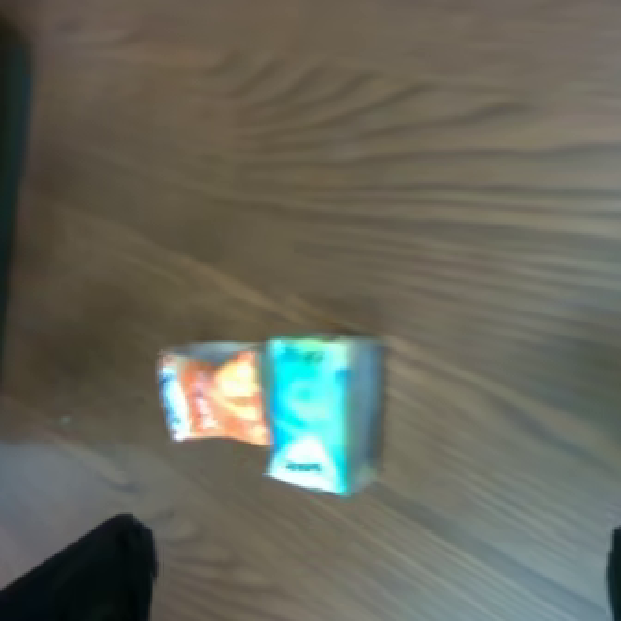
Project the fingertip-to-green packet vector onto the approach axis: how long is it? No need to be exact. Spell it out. Seventeen centimetres
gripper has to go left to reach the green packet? Yes
